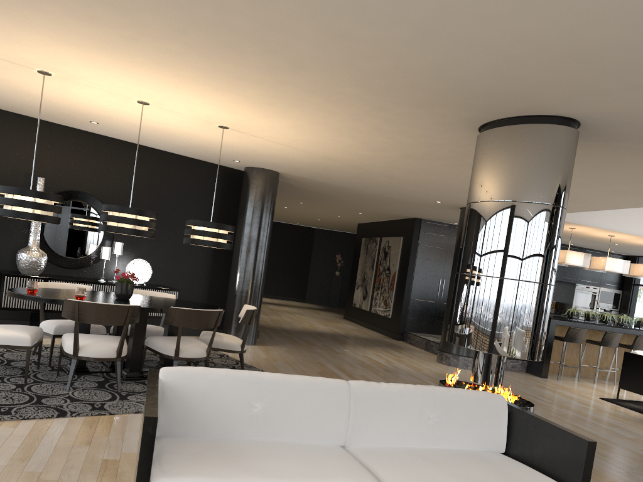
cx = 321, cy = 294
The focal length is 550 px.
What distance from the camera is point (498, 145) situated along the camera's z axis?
4377mm

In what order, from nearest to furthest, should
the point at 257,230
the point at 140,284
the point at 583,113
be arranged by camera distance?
the point at 583,113 < the point at 140,284 < the point at 257,230

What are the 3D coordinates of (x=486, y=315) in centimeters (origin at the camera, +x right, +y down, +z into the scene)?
(129, 17, 433)

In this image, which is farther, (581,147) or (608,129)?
(581,147)

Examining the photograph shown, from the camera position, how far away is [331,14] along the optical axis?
3.01 m

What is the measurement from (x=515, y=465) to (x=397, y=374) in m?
5.12

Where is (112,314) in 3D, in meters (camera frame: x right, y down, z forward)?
(-1.80, 0.17, 4.79)

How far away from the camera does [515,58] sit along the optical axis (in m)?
3.23

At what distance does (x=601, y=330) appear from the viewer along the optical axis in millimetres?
9915

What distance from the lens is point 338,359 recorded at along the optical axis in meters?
8.50

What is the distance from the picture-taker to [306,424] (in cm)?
278

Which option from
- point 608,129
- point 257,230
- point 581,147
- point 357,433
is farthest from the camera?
point 257,230

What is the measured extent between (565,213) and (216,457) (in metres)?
3.26

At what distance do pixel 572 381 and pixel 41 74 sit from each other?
9.17 meters

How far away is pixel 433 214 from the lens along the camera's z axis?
11.2m

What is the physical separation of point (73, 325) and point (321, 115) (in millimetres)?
3230

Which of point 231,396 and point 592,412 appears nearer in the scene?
point 231,396

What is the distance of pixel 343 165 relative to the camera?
7296 mm

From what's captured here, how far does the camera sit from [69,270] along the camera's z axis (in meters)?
7.53

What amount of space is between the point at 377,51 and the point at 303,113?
1737mm

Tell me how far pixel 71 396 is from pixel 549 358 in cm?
790

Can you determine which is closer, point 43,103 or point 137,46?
point 137,46

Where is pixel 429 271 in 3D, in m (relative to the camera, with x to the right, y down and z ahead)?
(2.39, -0.50, 12.30)
